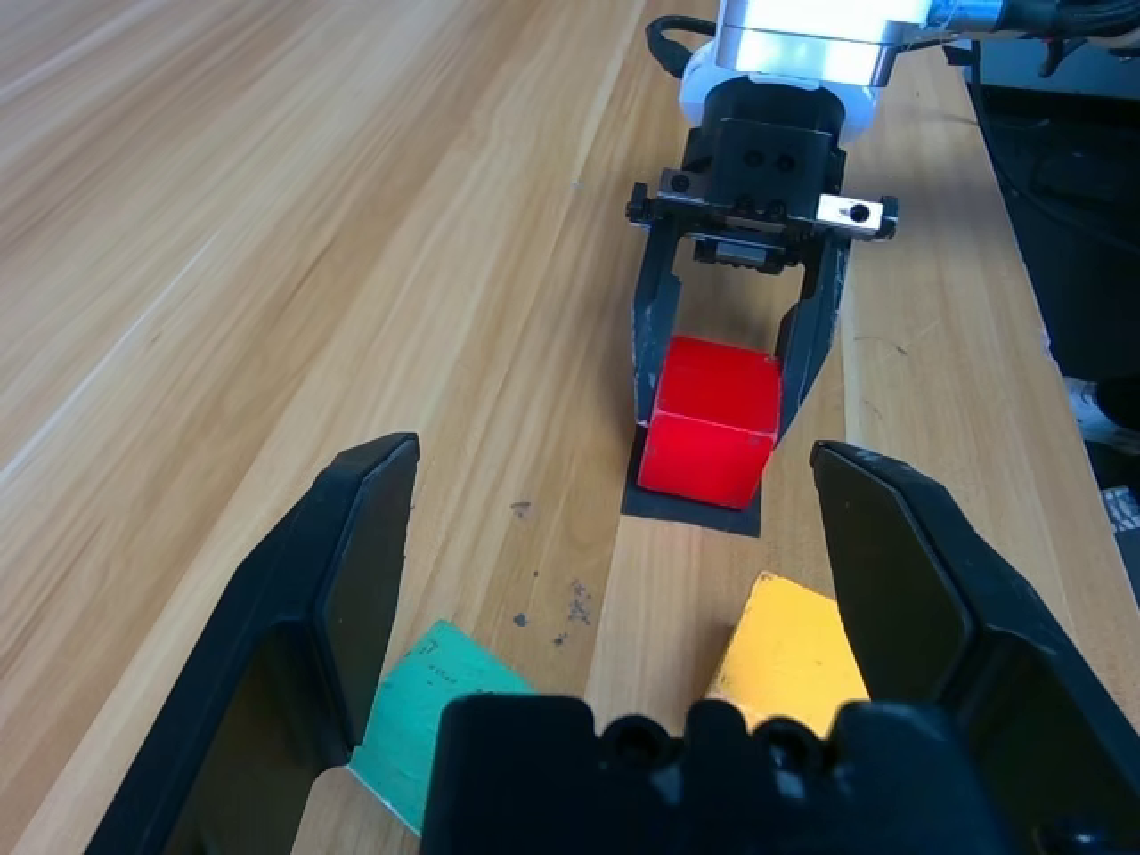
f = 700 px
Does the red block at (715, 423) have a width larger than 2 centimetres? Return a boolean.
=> True
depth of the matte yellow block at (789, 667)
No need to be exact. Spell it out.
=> Eighteen centimetres.
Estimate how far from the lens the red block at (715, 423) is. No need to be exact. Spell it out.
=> Twenty-three centimetres.
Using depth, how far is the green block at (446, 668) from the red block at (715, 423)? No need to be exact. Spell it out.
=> Eleven centimetres.
